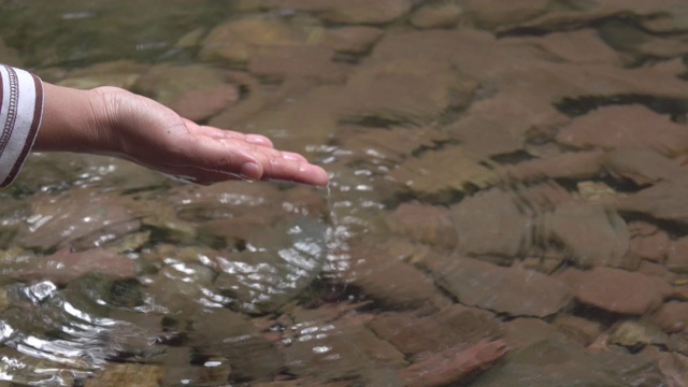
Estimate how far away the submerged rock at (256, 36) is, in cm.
232.6
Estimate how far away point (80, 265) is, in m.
2.007
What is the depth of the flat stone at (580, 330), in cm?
194.2
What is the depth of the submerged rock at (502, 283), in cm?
197.8
